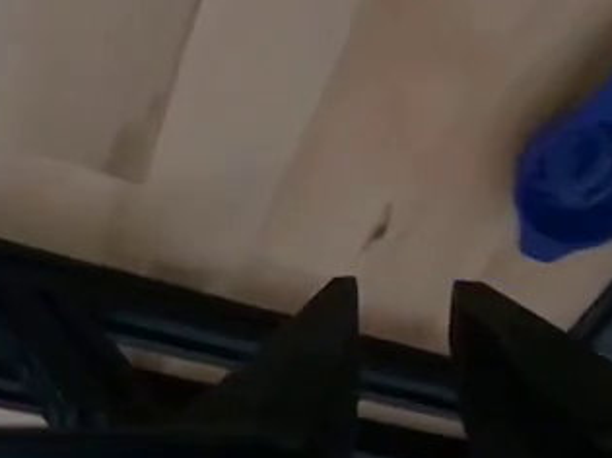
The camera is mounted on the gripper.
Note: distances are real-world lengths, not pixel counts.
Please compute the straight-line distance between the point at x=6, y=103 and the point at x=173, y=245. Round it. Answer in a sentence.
It's about 8 centimetres.

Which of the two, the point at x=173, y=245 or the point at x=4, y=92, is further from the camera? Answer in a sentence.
My answer is the point at x=173, y=245.

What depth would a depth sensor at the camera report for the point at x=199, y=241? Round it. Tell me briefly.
About 25 centimetres from the camera.

